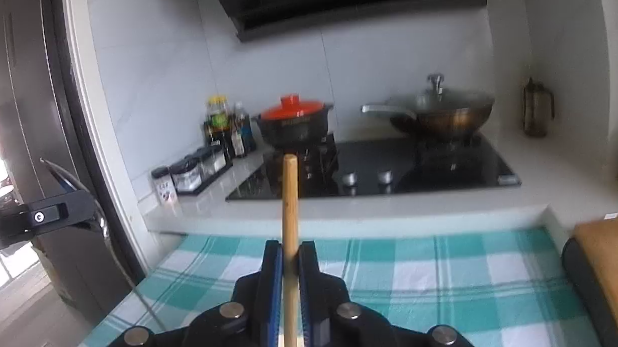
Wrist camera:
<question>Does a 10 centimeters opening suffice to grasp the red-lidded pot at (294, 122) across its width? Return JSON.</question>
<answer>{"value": false}</answer>
